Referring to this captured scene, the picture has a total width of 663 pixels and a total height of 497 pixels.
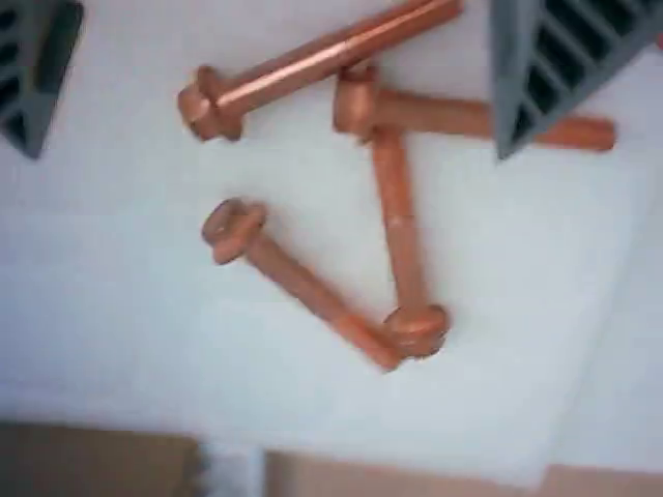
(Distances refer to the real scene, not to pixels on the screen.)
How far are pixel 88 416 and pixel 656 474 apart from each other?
26.3 cm

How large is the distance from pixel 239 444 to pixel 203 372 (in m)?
0.037

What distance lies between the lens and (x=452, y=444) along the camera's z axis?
0.216 metres

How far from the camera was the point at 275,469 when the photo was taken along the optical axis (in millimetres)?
212

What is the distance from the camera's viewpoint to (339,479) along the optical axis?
213mm

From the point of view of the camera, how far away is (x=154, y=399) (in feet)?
0.702

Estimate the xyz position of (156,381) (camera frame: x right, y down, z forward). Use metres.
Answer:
(-0.074, 0.063, 0.213)

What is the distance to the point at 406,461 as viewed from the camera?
217mm

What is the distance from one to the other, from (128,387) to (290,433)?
2.99 inches

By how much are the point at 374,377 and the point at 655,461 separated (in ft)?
0.443

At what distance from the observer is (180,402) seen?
214mm

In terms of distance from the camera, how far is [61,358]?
212mm

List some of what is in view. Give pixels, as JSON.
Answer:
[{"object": "bolts", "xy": [312, 291]}]

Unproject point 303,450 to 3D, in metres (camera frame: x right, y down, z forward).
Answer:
(-0.008, 0.095, 0.216)

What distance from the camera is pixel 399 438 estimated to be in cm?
21.7
